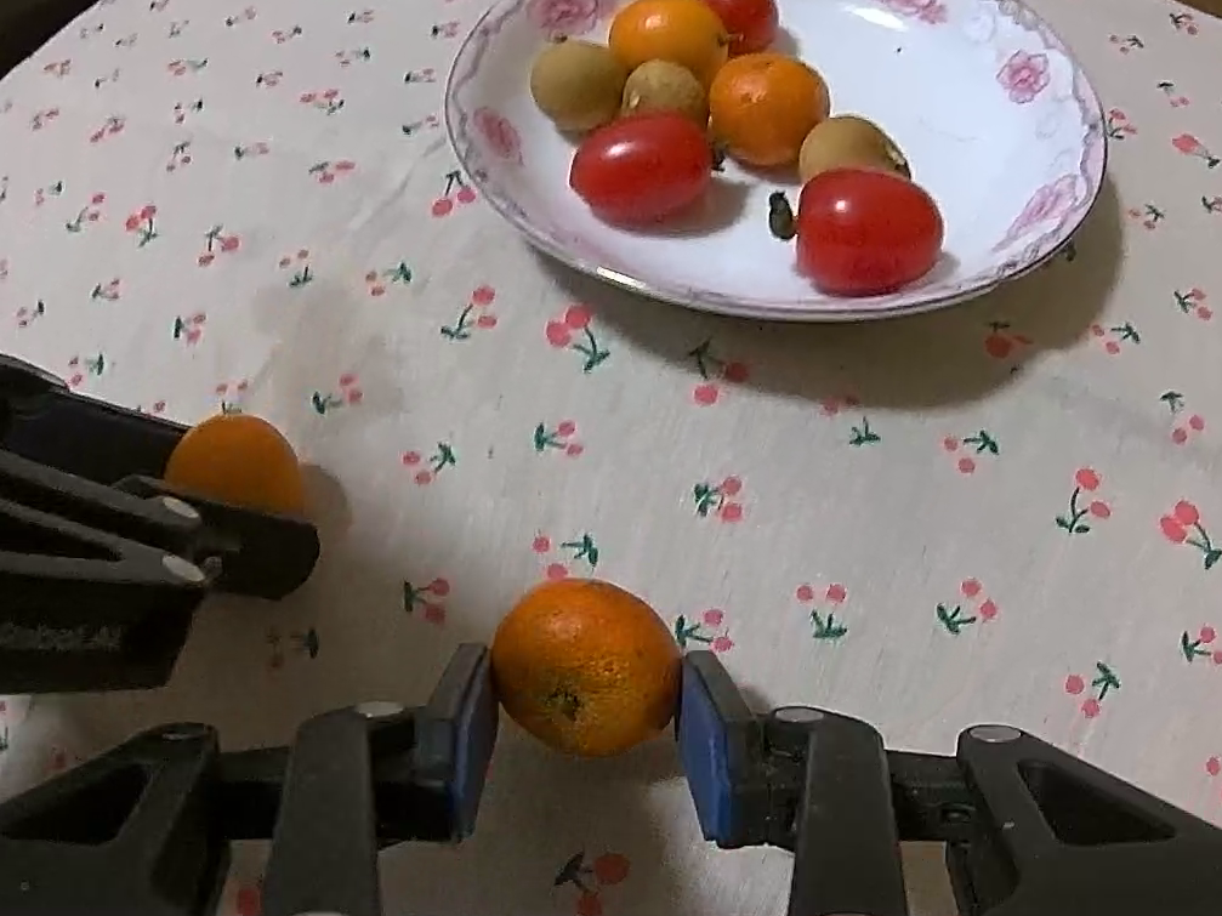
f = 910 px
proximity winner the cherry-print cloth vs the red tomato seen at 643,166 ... cherry-print cloth
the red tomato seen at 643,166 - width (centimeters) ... 3.6
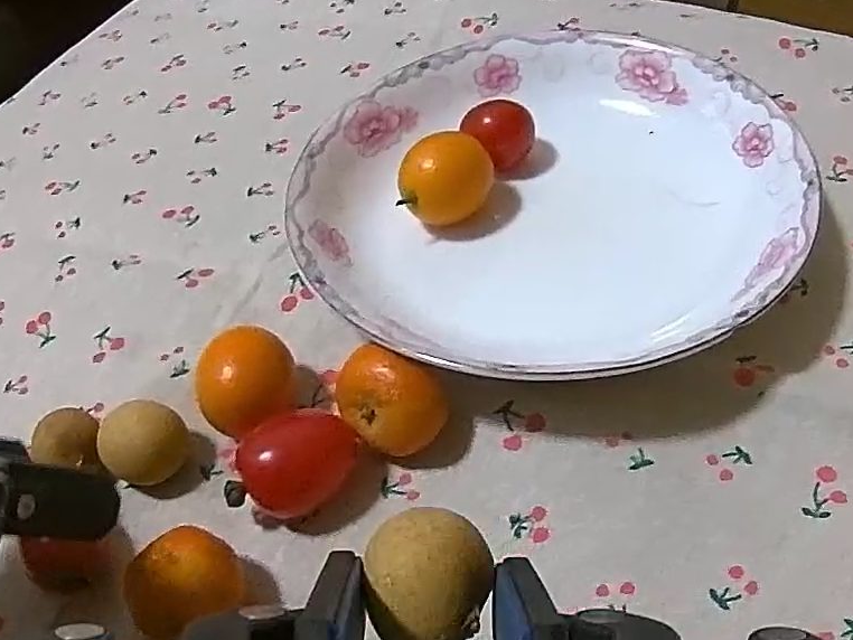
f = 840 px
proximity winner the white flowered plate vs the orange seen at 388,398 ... orange
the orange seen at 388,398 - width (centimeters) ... 3.5
